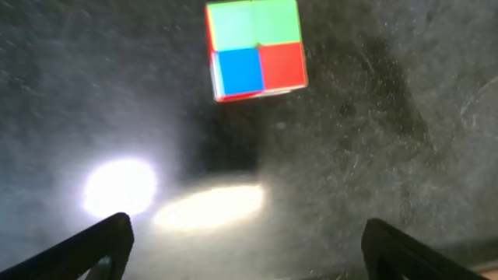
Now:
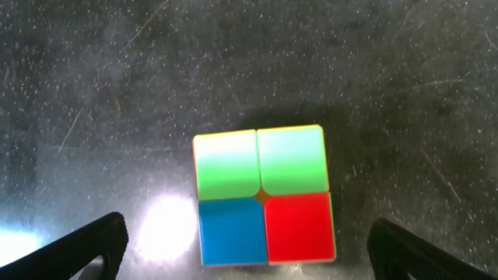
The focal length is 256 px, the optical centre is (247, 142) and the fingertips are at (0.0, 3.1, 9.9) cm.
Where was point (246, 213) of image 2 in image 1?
[247, 58]
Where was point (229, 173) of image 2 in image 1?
[235, 31]
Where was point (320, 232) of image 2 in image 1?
[296, 67]
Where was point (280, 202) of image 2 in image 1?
[269, 49]
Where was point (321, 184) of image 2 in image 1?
[296, 36]
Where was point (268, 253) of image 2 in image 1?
[263, 83]
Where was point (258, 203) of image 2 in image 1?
[255, 51]
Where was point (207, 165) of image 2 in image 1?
[219, 26]
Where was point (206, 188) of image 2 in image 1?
[220, 43]
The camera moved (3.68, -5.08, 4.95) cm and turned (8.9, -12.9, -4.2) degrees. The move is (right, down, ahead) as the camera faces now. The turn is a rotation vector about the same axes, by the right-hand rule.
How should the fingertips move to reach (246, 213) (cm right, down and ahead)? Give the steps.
Match in image 1: (247, 58)
Lens distortion: small
Corrected for the turn = (247, 58) rotated by (-8.9, 12.9, 4.2) degrees = (309, 101)
Shift in y = 101 - 213 = -112 px
Pixels from centre = 101 - 142 = -41 px
Depth = (focal length · move down - pixels from centre · move ahead) / shift = (256 · (-5.08) - (-41) · 4.95) / (-112) = (-1300.48 - (-202.95)) / (-112) = -1097.53 / (-112) = 9.8 cm
Right of the camera = (x - centre x) · depth / focal length = (246 - 247) · 9.8 / 256 = 0.0 cm
Down from the camera = (y - centre y) · depth / focal length = (213 - 142) · 9.8 / 256 = 2.7 cm
From the fingertips = (right, down, depth) - fingertips = (0.0, 2.7, 9.8) - (0.0, 3.1, 9.9) = (0.0, -0.4, -0.1) cm
If I closed now, would that point be between the fingertips? yes
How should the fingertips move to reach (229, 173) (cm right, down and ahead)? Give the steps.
Match in image 1: (235, 31)
Lens distortion: small
Corrected for the turn = (235, 31) rotated by (-8.9, 12.9, 4.2) degrees = (299, 76)
Shift in y = 76 - 173 = -97 px
Pixels from centre = 76 - 142 = -66 px
Depth = (focal length · move down - pixels from centre · move ahead) / shift = (256 · (-5.08) - (-66) · 4.95) / (-97) = (-1300.48 - (-326.7)) / (-97) = -973.78 / (-97) = 10.0 cm
Right of the camera = (x - centre x) · depth / focal length = (229 - 247) · 10.0 / 256 = -0.7 cm
Down from the camera = (y - centre y) · depth / focal length = (173 - 142) · 10.0 / 256 = 1.2 cm
From the fingertips = (right, down, depth) - fingertips = (-0.7, 1.2, 10.0) - (0.0, 3.1, 9.9) = (-0.7, -1.9, 0.1) cm
If I closed now, would that point be between the fingertips? maybe
